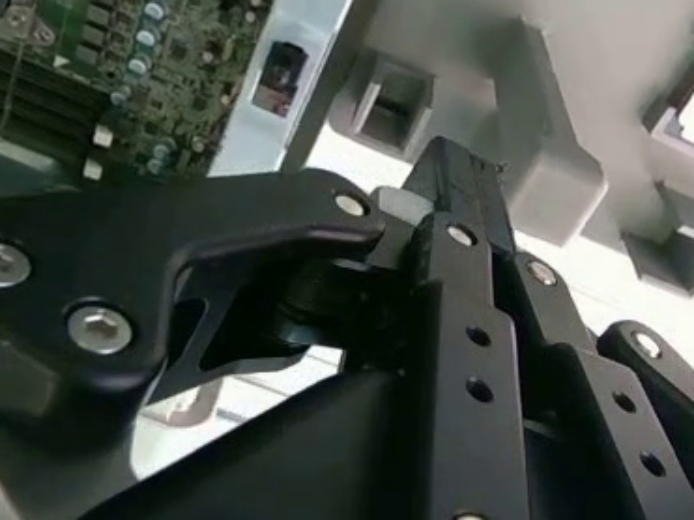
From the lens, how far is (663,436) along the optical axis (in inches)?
3.50

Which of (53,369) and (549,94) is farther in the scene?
(549,94)

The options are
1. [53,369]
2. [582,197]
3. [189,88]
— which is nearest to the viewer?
[53,369]

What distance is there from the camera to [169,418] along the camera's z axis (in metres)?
0.267

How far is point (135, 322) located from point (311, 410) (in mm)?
20

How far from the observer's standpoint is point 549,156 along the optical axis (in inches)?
8.71

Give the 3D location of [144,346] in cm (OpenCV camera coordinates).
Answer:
(-1.9, 0.8, 7.4)

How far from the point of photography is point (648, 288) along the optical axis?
417 mm

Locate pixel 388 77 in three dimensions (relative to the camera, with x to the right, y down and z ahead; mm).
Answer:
(20, -87, 346)

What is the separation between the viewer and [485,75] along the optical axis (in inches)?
13.74

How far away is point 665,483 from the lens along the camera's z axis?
0.080 m

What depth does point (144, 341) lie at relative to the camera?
0.075m

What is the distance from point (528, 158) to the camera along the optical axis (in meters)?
0.225

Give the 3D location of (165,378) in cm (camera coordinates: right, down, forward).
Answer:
(-2.3, 1.5, 9.8)

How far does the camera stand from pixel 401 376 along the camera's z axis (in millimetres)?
91

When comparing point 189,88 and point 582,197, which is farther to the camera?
point 189,88

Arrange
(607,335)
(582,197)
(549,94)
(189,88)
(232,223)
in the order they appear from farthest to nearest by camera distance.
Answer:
(189,88), (549,94), (582,197), (607,335), (232,223)

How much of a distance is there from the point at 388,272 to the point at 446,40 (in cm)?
25.6

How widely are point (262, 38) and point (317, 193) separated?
0.086 metres

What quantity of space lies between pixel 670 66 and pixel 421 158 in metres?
0.231

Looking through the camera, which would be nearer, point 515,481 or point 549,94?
point 515,481

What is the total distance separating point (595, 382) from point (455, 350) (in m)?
0.021

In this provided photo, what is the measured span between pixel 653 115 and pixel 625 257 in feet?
0.300
